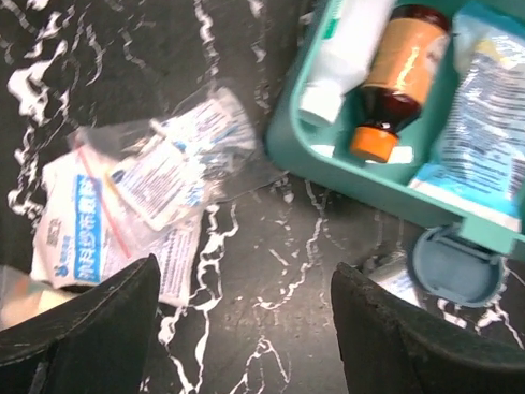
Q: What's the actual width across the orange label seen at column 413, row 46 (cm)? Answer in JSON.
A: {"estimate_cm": 3.9}
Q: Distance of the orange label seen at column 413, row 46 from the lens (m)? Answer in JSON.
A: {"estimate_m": 0.265}
